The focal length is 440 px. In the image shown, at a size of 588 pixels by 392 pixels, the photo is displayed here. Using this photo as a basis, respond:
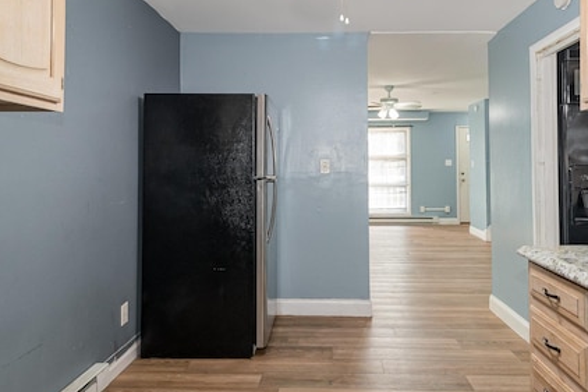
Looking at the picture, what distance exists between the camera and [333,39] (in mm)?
3670

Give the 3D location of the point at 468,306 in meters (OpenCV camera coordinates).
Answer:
(1.56, 0.98, 3.80)

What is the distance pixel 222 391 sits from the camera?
237cm

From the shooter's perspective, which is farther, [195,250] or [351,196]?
[351,196]

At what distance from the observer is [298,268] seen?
12.0ft

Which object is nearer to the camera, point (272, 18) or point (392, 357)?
point (392, 357)

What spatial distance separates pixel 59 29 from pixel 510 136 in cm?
299

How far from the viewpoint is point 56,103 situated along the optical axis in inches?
61.9

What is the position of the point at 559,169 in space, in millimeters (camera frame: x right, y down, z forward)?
(1798, -176, 2910)

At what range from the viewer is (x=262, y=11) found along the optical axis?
318cm

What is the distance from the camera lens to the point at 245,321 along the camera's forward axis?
2.82 meters

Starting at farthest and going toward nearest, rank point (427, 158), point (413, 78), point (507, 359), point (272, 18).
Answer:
point (427, 158) → point (413, 78) → point (272, 18) → point (507, 359)

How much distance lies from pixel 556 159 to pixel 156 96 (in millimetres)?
2648

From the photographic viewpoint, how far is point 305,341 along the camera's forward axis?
10.1 ft

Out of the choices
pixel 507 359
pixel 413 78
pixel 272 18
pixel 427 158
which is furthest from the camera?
pixel 427 158

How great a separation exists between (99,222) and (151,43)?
1.39 m

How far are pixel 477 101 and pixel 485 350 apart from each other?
6.17 metres

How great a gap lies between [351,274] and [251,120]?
5.20ft

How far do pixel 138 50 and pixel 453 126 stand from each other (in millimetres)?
8105

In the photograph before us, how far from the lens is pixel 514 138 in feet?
10.5

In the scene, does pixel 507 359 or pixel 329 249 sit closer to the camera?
pixel 507 359

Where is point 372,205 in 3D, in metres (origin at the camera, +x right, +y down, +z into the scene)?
(1.83, 0.24, 10.07)

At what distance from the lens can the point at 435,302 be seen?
13.0ft
